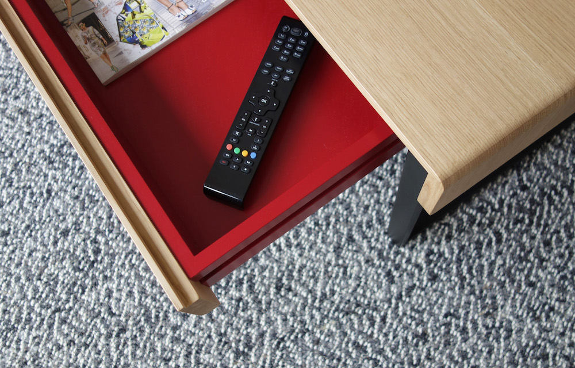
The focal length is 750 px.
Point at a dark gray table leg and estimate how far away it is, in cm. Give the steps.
Location: (408, 202)
Edges: (400, 244), (413, 155)
Span in pixels = sqrt((413 - 400)^2 + (244 - 155)^2) = 90 px
Actual span: about 11.2 cm
Depth = focal length * actual span / span in pixels = 750 * 11.2 / 90 = 93.3 cm
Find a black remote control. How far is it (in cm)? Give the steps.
Location: (259, 113)
Edges: (219, 199), (300, 22)
Span in pixels = sqrt((300 - 219)^2 + (199 - 22)^2) = 195 px
Actual span: about 22.6 cm
Depth = focal length * actual span / span in pixels = 750 * 22.6 / 195 = 86.9 cm
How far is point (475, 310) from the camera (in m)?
1.102
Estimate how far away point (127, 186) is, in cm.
79.0
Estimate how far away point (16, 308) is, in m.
1.166
